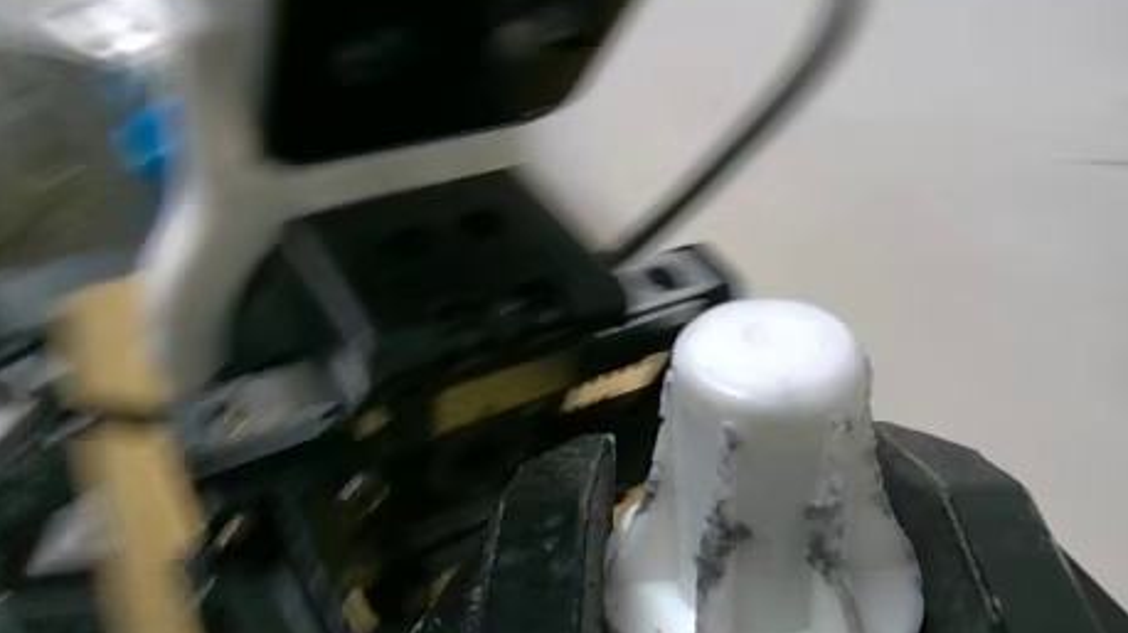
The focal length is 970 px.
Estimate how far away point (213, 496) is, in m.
0.126
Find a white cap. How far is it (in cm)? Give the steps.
Position in the image: (764, 577)
Edges: (609, 577), (919, 577)
Size in pixels = 919 - 609 = 310 px
Real size ≈ 2.4 cm
Distance from the camera = focal length * real size / size in pixels = 970 * 2.4 / 310 = 7.5 cm
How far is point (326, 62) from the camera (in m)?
0.100
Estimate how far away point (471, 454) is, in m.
0.136
